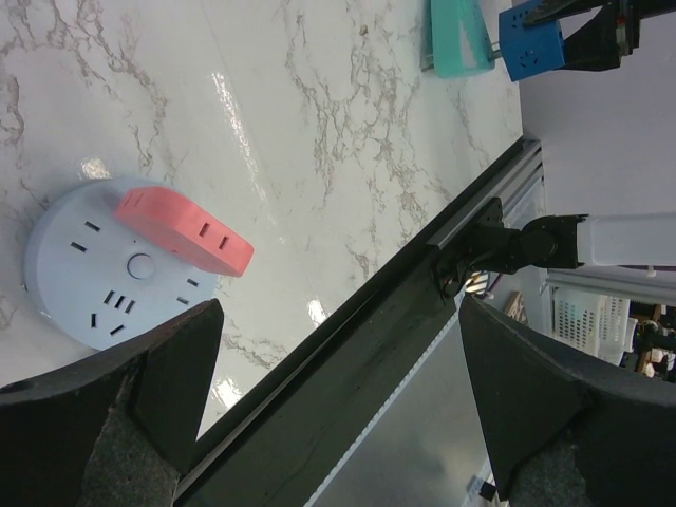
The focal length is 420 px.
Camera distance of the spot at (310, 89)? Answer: 35 cm.
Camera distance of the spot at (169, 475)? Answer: 10 cm.
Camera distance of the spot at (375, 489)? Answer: 50 cm.
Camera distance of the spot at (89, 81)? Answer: 23 cm.
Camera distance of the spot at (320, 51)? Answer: 35 cm.
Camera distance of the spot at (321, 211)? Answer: 38 cm.
